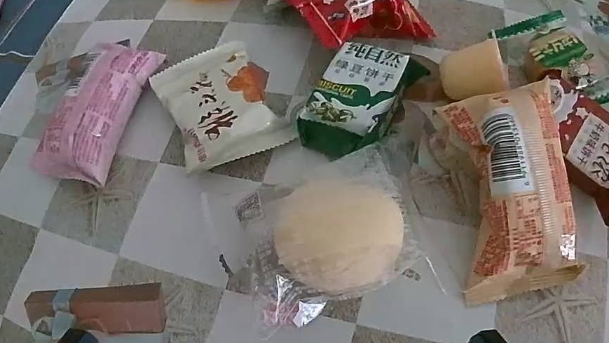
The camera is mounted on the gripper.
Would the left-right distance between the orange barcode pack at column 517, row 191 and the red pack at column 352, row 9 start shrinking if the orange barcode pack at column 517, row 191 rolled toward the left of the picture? Yes
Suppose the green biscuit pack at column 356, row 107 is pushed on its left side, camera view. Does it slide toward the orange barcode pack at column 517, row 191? Yes
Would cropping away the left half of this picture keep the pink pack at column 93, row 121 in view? No
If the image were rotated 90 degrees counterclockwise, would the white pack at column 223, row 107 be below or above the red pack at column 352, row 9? Below
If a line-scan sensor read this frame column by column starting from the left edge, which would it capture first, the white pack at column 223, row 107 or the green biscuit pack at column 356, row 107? The white pack
